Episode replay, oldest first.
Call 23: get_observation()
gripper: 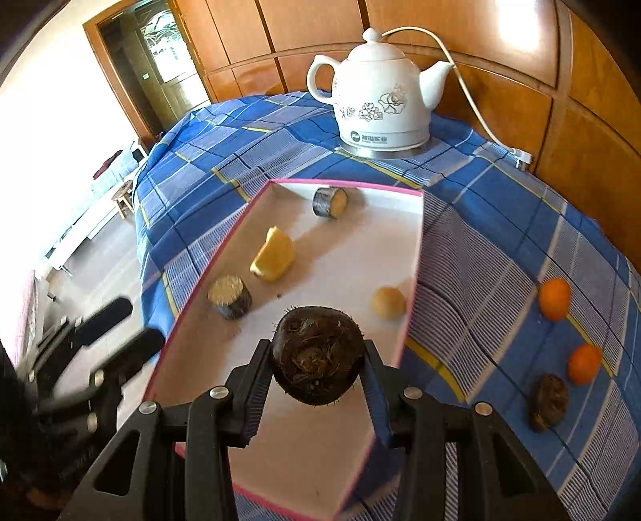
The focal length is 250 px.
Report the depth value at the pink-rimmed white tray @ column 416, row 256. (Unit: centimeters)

18.6 cm

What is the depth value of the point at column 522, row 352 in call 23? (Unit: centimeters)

15.2 cm

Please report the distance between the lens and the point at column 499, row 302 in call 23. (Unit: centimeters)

18.0 cm

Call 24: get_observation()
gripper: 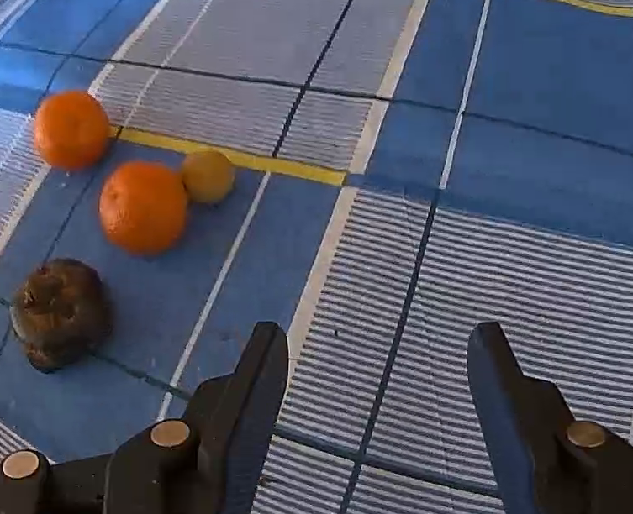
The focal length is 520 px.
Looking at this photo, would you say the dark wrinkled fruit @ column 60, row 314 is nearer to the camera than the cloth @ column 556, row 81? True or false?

true

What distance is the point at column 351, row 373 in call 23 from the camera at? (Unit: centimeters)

10.1 cm

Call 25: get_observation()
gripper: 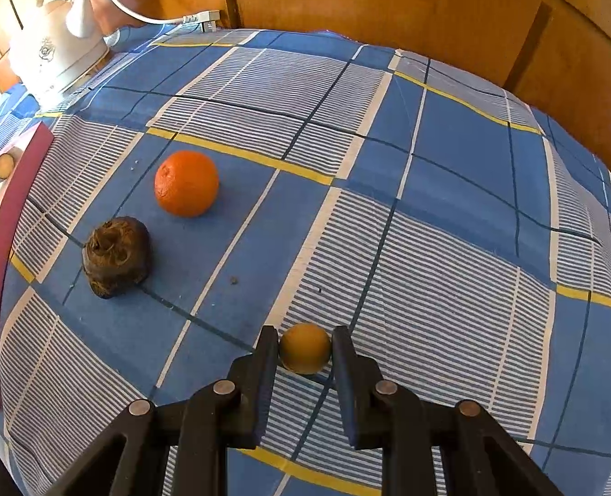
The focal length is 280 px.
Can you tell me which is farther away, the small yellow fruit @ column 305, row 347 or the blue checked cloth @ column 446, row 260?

the blue checked cloth

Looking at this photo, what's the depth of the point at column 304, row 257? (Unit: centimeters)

14.9 cm

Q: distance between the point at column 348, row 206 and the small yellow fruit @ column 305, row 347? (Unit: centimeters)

8.6 cm

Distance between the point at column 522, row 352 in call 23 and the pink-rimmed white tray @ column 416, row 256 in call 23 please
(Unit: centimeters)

13.4 cm

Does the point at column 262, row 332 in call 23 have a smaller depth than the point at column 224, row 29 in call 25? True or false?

true

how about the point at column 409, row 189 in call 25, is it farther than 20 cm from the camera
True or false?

false

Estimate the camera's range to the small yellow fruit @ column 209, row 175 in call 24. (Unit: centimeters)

21.8 cm

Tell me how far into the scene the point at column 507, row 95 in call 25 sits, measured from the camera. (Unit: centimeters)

21.6 cm

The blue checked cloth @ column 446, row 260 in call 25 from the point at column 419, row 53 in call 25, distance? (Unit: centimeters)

27.8 cm

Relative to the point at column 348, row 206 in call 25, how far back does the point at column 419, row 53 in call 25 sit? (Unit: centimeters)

10.0 cm

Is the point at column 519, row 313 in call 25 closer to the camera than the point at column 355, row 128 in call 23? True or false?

true

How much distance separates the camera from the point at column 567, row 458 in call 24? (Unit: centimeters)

7.2 cm

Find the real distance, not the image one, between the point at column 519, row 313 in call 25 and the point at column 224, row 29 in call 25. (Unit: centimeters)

44.6 cm

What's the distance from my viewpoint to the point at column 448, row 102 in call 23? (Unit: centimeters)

31.6 cm

